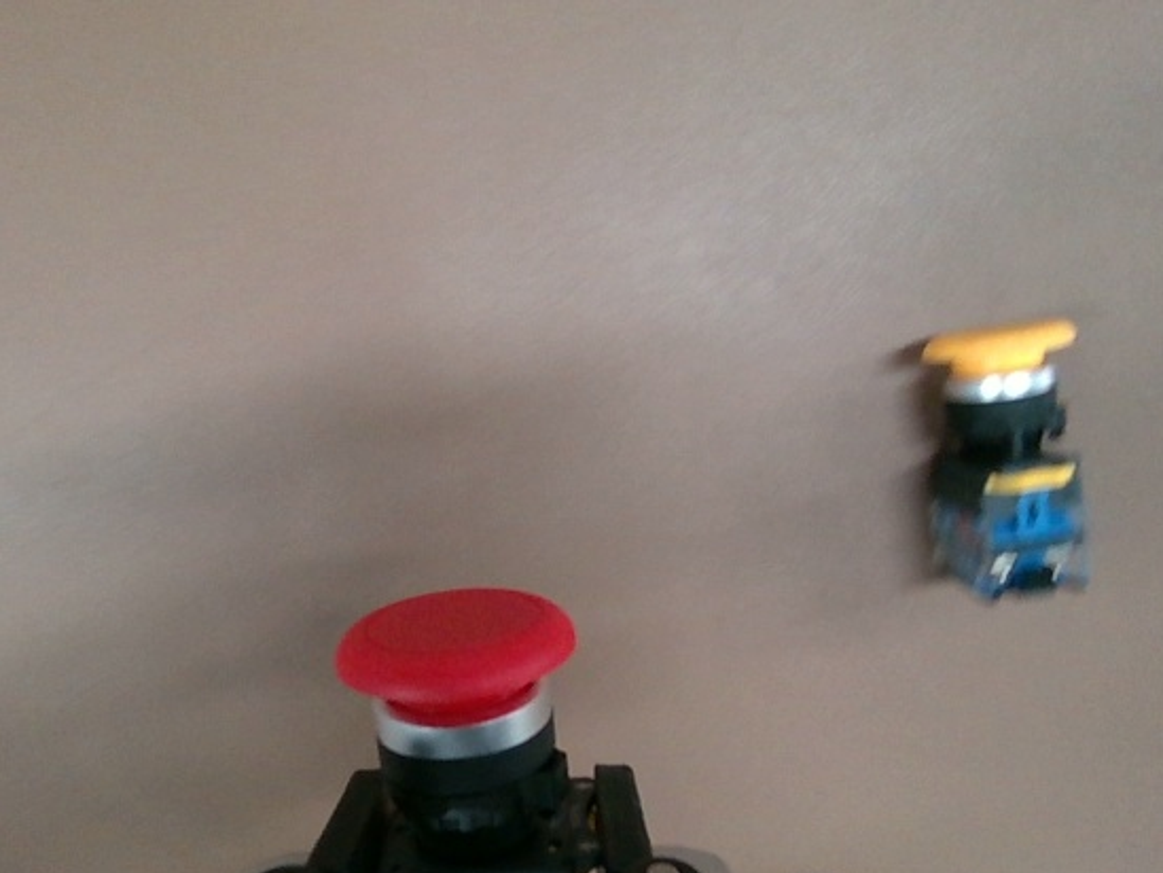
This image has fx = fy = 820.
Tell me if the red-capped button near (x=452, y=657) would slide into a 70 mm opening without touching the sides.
yes
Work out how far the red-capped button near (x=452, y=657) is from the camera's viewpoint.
Close to 12.6 cm.
